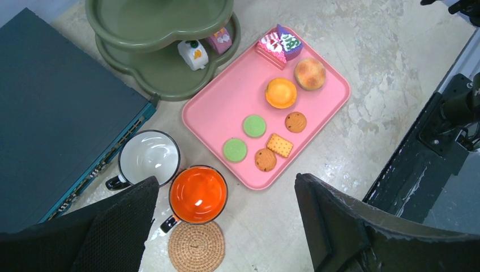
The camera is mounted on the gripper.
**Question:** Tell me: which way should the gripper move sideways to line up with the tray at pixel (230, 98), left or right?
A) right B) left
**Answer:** B

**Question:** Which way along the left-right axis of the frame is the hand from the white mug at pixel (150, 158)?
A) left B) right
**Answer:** B

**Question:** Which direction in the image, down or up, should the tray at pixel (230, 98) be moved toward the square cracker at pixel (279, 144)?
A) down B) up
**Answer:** A

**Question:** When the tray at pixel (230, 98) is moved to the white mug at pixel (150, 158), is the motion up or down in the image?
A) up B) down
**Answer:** B

